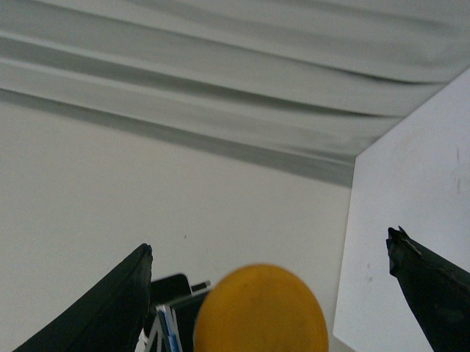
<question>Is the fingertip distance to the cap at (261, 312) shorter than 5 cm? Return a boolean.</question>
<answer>True</answer>
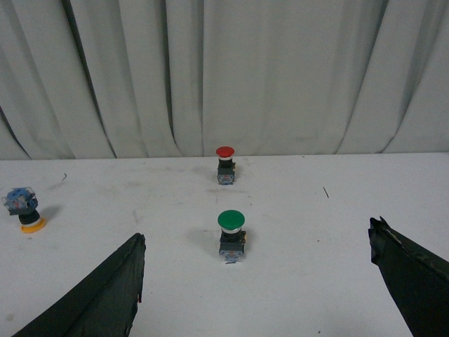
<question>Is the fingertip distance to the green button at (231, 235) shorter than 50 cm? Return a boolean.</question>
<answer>True</answer>
